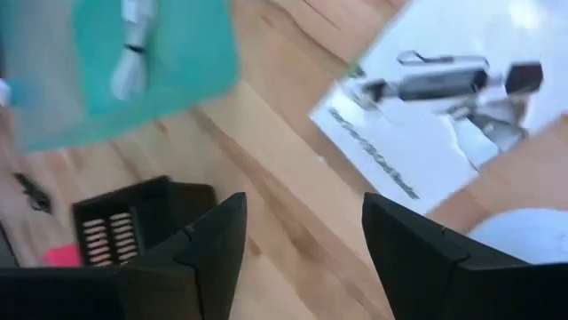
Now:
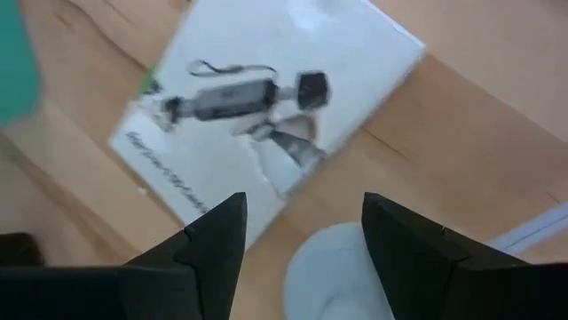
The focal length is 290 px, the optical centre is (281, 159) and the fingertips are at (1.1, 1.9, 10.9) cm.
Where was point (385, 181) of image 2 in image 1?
out of view
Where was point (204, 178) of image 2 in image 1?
[399, 149]
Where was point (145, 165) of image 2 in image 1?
[341, 136]
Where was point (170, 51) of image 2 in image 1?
[379, 42]
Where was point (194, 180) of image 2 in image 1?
[388, 150]
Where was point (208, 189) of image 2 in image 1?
[400, 158]
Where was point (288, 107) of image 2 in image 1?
[495, 91]
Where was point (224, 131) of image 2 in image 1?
[425, 110]
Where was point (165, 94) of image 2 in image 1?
[368, 78]
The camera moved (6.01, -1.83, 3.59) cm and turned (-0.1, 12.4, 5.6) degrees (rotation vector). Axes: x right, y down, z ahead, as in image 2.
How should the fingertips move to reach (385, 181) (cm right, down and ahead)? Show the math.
Match in image 1: out of view, so can't triangulate
Depth ≈ 11.5 cm
Right of the camera = (x - centre x) * depth / focal length = (385 - 281) * 11.5 / 290 = 4.1 cm
Down from the camera = (y - centre y) * depth / focal length = (181 - 159) * 11.5 / 290 = 0.9 cm
Offset = (right, down, depth) - fingertips = (4.1, 0.9, 11.5) - (1.1, 1.9, 10.9) = (3.0, -1.0, 0.6) cm
Would closing now pinch that exact spot? maybe
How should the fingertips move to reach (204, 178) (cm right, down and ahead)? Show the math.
Match in image 1: (399, 149)
Lens distortion: small
With the camera's turn undone = (399, 149) rotated by (0.1, -12.4, -5.6) degrees = (329, 141)
Shift in x = 329 - 204 = 125 px
Pixels from centre = 329 - 281 = 48 px
Depth = (focal length * move right - pixels from centre * move ahead) / shift = (290 * 6.01 - 48 * 3.59) / 125 = (1742.9 - 172.32) / 125 = 1570.58 / 125 = 12.6 cm
Right of the camera = (x - centre x) * depth / focal length = (204 - 281) * 12.6 / 290 = -3.3 cm
Down from the camera = (y - centre y) * depth / focal length = (178 - 159) * 12.6 / 290 = 0.8 cm
Offset = (right, down, depth) - fingertips = (-3.3, 0.8, 12.6) - (1.1, 1.9, 10.9) = (-4.4, -1.1, 1.7) cm
Would closing now pinch that exact spot? no
